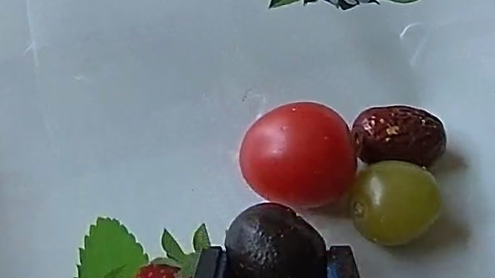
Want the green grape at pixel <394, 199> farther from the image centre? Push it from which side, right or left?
left

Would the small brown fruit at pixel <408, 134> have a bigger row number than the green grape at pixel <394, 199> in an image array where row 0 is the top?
no

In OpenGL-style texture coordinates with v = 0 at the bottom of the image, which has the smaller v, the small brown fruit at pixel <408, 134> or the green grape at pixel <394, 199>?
the green grape

